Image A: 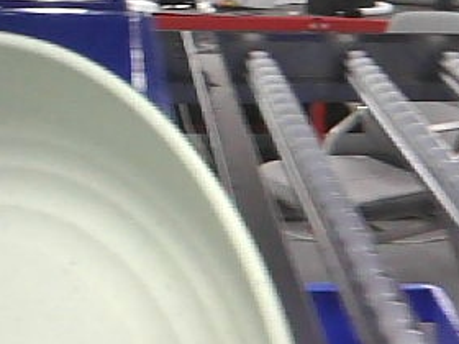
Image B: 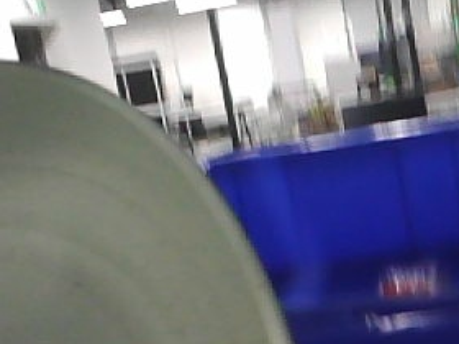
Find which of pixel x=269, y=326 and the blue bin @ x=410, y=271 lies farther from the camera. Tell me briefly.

The blue bin @ x=410, y=271, by depth.

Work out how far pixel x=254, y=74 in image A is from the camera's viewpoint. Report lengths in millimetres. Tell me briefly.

It's 1078 mm away.

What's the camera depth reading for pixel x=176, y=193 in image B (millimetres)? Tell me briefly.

It's roughly 152 mm from the lens.

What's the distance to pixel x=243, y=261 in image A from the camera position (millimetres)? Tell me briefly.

134 mm, roughly.

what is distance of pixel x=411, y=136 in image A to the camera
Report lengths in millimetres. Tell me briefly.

That's 928 mm.

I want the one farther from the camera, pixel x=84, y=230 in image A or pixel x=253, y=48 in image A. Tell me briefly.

Pixel x=253, y=48 in image A is deeper.

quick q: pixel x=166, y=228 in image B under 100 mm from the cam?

no

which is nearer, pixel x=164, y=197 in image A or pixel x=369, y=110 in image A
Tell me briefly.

Pixel x=164, y=197 in image A is the nearer one.

